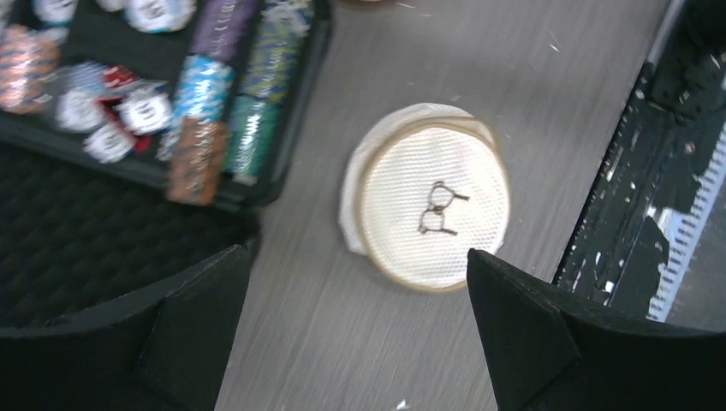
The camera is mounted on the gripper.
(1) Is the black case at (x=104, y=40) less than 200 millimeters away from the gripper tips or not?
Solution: nope
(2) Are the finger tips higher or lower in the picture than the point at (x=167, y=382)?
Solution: higher
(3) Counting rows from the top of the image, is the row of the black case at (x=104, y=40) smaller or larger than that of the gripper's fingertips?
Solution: smaller
